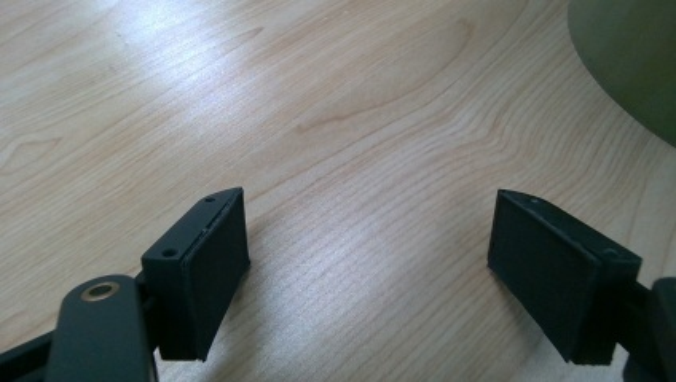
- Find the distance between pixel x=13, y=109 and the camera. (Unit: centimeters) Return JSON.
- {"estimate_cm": 13}
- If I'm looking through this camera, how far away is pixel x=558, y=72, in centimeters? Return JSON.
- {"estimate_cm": 14}
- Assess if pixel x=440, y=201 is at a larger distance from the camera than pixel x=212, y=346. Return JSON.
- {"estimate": true}
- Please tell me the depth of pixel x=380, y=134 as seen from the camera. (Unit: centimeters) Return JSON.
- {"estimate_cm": 13}
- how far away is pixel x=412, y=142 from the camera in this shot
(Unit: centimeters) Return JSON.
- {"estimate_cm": 12}
